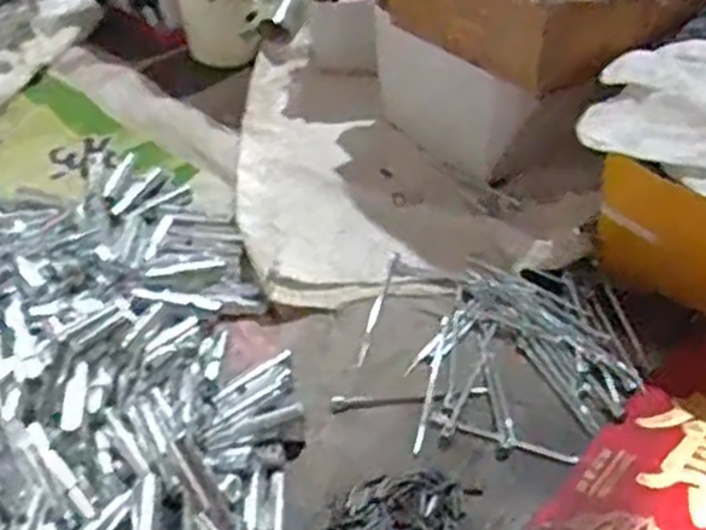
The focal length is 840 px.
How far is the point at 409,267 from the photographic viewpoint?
1.736 ft

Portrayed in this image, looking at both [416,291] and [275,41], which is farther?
[275,41]

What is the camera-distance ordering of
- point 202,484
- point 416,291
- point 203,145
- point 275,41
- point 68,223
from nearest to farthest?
point 202,484 → point 416,291 → point 68,223 → point 203,145 → point 275,41

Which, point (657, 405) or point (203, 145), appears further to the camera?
point (203, 145)

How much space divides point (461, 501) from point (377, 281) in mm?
159

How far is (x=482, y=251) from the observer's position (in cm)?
52.2

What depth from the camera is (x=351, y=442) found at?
448 millimetres

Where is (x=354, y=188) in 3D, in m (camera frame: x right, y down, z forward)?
(0.001, -0.053, 0.586)

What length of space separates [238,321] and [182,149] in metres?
0.189

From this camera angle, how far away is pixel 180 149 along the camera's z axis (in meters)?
0.645

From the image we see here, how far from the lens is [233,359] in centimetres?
49.4

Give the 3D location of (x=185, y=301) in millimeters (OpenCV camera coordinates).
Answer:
(-98, 21, 500)

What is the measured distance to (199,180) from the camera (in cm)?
61.9

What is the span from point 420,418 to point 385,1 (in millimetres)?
290

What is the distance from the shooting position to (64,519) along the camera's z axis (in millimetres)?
379

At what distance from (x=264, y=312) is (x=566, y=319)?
0.178 m

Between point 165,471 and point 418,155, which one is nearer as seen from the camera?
point 165,471

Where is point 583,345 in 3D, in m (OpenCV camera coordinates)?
(0.126, 0.044, 0.461)

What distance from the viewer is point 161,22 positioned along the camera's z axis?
2.420 feet

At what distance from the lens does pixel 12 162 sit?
2.093ft

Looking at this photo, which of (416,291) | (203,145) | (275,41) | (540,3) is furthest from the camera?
(275,41)

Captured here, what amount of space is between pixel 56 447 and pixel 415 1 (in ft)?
1.115

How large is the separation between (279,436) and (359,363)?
67 millimetres
